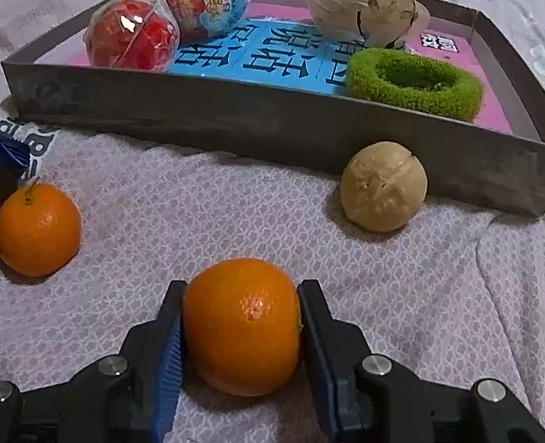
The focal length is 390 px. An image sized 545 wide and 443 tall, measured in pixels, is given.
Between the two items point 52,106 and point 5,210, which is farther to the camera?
point 52,106

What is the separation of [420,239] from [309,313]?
2.66 inches

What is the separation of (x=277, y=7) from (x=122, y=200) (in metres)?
0.249

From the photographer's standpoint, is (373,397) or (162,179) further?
(162,179)

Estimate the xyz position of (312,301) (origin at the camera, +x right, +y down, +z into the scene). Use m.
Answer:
(0.011, 0.022, 0.106)

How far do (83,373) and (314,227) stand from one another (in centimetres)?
10.0

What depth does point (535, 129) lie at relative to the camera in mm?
173

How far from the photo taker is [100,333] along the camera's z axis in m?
0.117

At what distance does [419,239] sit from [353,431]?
94 mm

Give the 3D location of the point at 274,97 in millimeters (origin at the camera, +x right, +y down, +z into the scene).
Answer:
(1, -49, 148)

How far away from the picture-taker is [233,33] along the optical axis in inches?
10.39

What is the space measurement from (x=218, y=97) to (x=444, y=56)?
0.645 ft

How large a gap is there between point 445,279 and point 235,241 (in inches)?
3.18

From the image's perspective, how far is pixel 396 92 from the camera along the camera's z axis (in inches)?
6.59

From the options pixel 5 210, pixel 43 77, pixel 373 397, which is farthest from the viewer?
pixel 43 77

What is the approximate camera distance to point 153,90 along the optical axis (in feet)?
0.520

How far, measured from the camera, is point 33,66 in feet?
0.540

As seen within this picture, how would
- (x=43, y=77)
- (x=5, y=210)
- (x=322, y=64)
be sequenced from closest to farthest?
(x=5, y=210), (x=43, y=77), (x=322, y=64)

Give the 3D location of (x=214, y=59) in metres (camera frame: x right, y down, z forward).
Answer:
(-0.036, -0.102, 0.228)

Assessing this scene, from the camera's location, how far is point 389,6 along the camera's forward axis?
0.683ft

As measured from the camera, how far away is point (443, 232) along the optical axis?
148mm

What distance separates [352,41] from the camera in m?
0.259

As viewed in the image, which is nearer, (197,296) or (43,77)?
(197,296)
